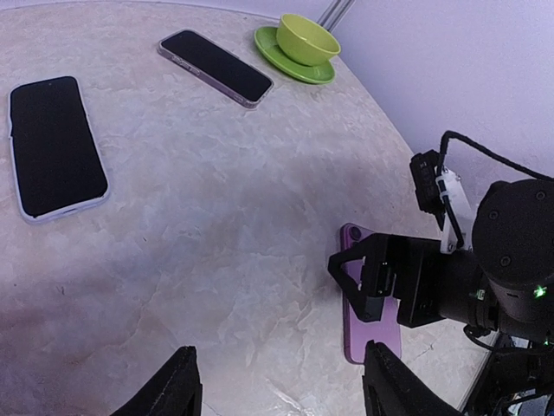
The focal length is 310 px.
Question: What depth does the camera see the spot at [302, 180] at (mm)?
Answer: Roughly 329 mm.

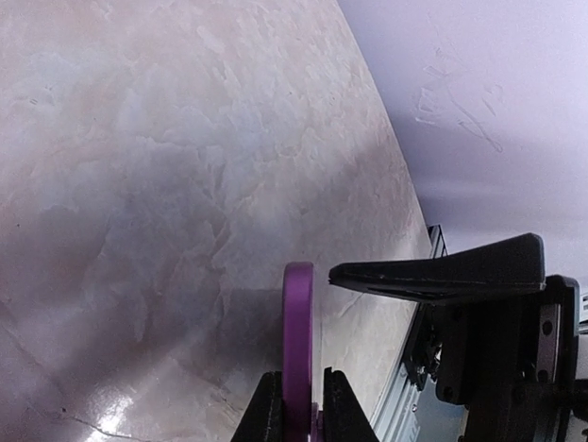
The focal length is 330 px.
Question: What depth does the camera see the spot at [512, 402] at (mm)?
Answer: Roughly 98 mm.

